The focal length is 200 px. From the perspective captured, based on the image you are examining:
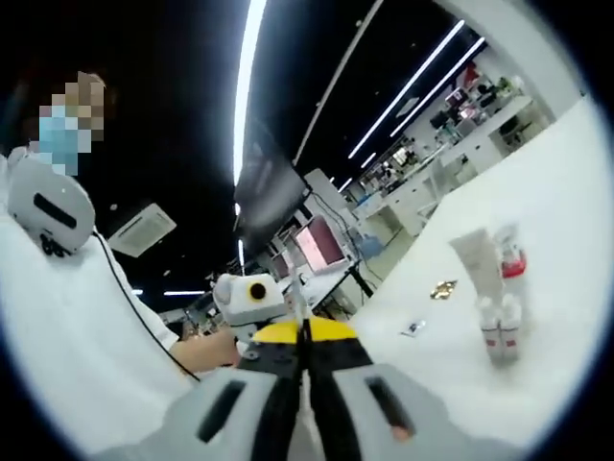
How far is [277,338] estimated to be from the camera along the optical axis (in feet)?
0.283

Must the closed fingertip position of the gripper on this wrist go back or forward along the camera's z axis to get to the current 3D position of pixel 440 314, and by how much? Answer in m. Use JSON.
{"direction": "forward", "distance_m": 0.203}

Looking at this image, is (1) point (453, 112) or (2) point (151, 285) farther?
(2) point (151, 285)

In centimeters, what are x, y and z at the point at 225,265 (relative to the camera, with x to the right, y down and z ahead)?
(-203.7, 92.4, 484.8)

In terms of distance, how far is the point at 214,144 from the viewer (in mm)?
2193

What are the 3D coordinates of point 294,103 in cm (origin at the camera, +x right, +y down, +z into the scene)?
(-16.5, -186.6, 255.6)

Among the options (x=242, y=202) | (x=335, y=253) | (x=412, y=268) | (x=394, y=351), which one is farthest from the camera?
(x=242, y=202)

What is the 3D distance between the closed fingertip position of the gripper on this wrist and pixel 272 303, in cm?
14.1

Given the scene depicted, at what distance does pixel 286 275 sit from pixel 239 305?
1.569 meters

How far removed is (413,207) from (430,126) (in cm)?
295.4

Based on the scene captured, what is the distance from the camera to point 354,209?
3.984 m

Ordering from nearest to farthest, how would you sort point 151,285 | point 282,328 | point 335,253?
point 282,328 → point 335,253 → point 151,285

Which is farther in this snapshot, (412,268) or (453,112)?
(453,112)

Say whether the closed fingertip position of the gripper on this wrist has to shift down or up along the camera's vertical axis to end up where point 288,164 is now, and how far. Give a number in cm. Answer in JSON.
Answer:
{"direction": "up", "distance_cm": 26.9}

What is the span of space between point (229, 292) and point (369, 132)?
5.121 meters

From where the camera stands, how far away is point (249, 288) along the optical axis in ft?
0.794

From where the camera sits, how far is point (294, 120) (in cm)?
294.7

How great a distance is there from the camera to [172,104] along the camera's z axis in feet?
4.324

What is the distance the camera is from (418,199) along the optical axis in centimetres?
235.5

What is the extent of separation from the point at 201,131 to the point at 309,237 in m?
1.904

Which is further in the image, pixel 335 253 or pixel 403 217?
pixel 403 217

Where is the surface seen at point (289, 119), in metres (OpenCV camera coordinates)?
(-0.253, -1.747, 2.858)

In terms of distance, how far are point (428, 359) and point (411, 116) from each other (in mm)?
5688

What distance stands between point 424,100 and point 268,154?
526.3 centimetres

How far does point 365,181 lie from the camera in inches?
198.19

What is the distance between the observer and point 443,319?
31.1 cm

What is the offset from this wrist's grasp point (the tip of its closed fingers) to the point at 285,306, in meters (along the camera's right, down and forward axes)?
(-0.038, 0.050, 0.133)
